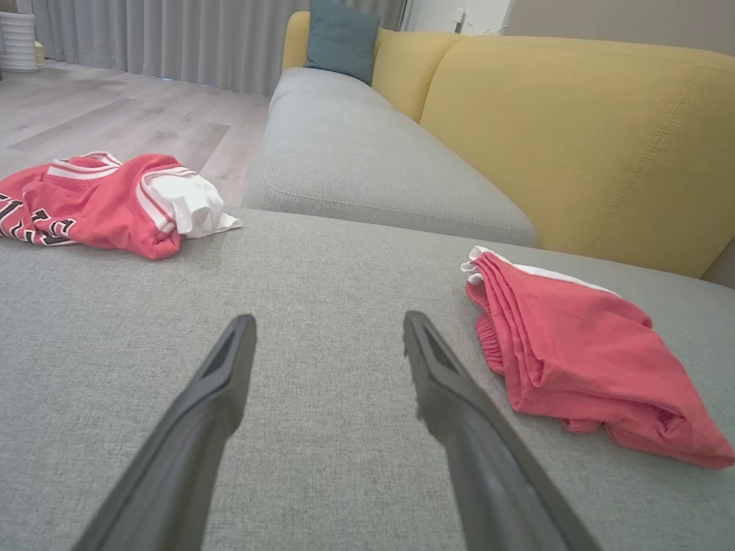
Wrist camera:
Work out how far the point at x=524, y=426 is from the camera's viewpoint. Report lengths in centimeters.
It's 24.4 cm away.
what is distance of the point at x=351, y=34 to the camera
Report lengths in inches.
Somewhere near 96.9 in.
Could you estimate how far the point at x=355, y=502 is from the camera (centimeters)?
18.1 cm, roughly.
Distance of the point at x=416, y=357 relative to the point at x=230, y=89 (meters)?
I get 3.835 m.
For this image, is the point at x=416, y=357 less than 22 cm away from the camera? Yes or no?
Yes.
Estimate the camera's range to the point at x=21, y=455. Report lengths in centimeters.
Close to 15.3 cm.
